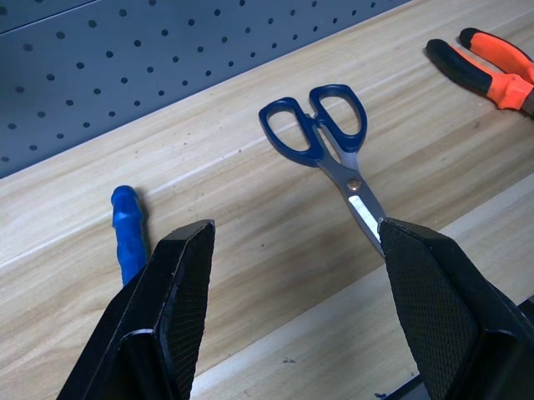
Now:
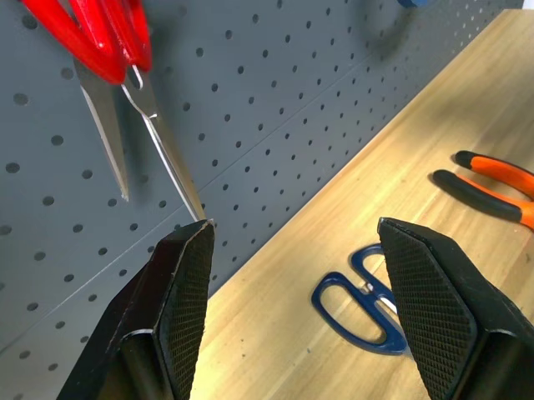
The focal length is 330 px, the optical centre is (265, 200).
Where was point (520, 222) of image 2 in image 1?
[487, 95]
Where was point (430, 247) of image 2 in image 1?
on the gripper
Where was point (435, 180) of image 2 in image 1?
[428, 52]
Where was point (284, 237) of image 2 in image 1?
[263, 71]
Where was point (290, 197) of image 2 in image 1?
[279, 34]
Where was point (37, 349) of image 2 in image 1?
[10, 67]
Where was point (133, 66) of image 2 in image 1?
out of view
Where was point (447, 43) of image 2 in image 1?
out of view
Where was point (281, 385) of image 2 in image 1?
[207, 167]
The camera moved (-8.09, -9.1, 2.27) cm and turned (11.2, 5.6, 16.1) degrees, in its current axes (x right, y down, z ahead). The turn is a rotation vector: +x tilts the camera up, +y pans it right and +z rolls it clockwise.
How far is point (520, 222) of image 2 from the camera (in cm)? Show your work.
In image 1: (487, 95)
Lens distortion: too large to triangulate
Depth ~ 26.1 cm
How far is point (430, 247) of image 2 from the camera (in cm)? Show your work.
In image 1: it moves with the camera, so can't triangulate
Depth ~ 7.7 cm
